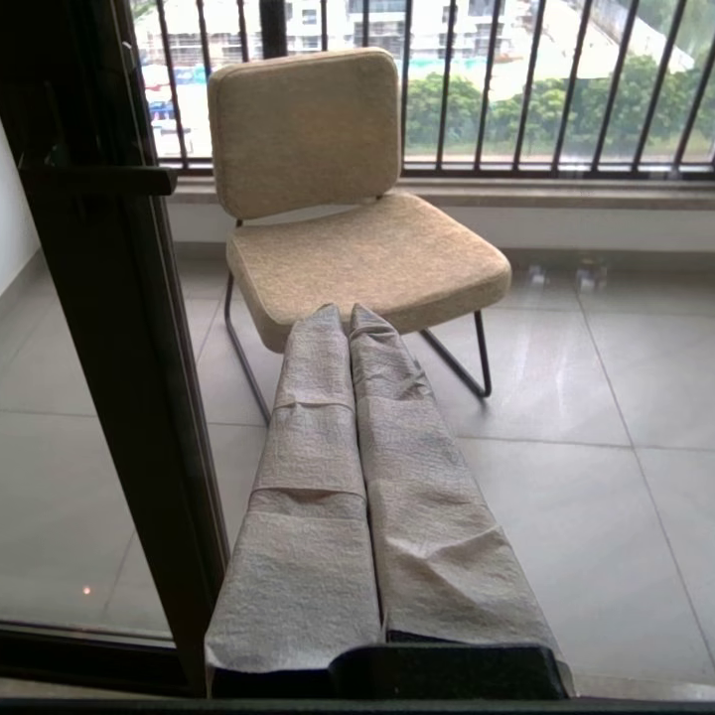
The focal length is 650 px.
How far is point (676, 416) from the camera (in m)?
1.595
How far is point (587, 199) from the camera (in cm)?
192.8
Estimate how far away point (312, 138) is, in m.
1.626
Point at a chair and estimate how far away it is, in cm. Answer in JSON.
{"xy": [349, 219], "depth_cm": 170.2}
